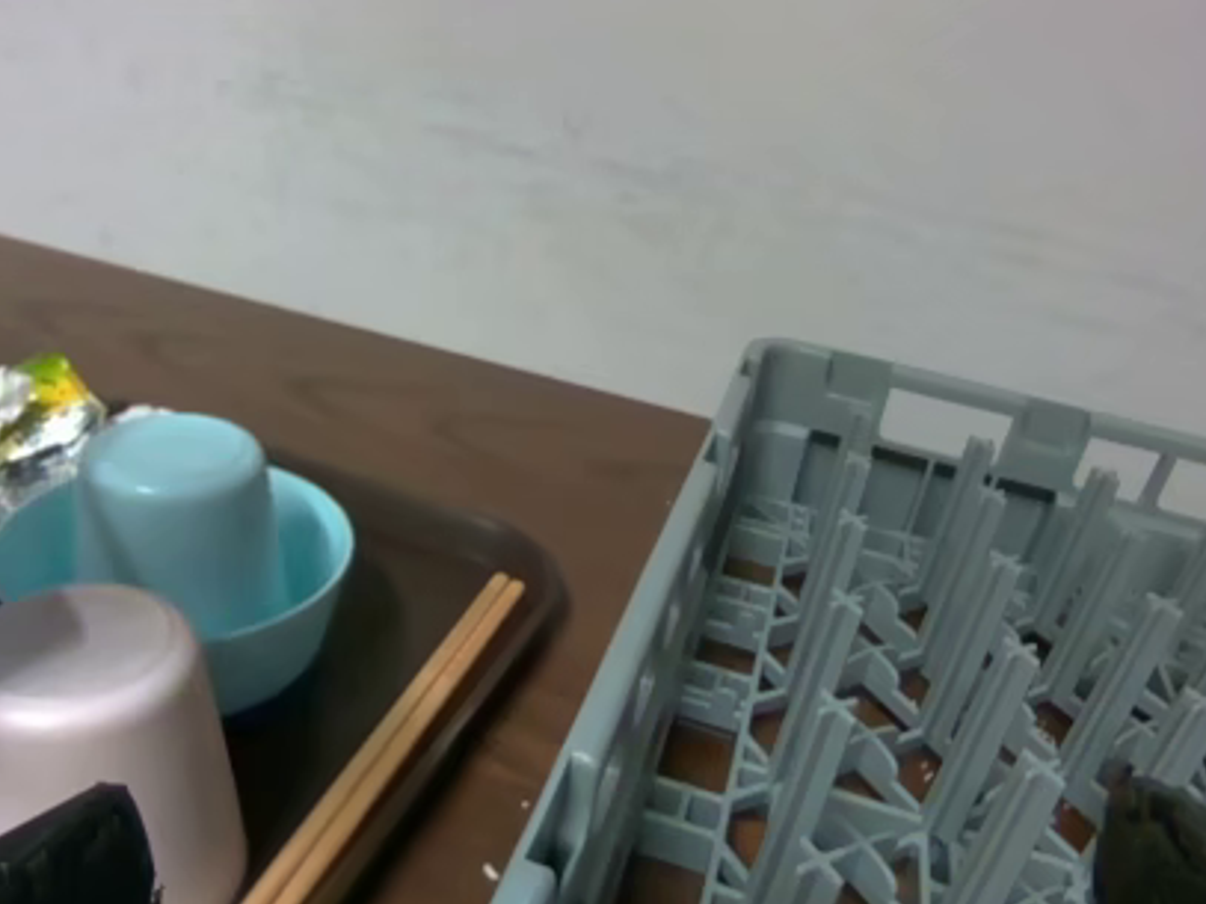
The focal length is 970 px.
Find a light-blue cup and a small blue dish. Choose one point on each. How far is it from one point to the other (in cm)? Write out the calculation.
Light-blue cup: at (125, 532), depth ≈ 29.3 cm
Small blue dish: at (259, 653), depth ≈ 31.2 cm
Gap across the image ≈ 5.3 cm
Depth gap = 31.2 - 29.3 = 1.9 cm
Straight-line distance = √(gap across the image² + depth gap²) = √(5.3² + 1.9²) = 5.6 cm
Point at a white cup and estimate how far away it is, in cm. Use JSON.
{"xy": [72, 683], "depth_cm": 21.8}
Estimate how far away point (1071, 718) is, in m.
0.40
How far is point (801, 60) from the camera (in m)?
0.52
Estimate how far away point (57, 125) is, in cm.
67.3
